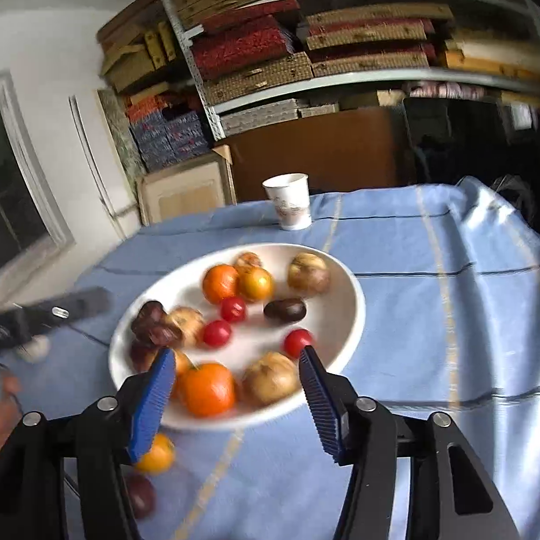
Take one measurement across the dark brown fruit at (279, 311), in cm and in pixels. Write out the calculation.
Physical span ≈ 4.3 cm
Endpoints: (263, 313), (306, 309)
Apparent span = √((306 − 263)² + (313 − 309)²) = 43 px
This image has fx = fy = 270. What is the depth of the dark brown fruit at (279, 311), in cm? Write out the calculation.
Distance from the camera = focal length × physical span / apparent span = 270 × 4.3 / 43 = 27.0 cm
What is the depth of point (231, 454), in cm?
17.4
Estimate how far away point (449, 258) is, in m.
0.264
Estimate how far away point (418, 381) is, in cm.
16.9
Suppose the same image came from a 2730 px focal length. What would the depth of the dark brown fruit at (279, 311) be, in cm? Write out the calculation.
Distance from the camera = focal length × physical span / apparent span = 2730 × 4.3 / 43 = 273.0 cm
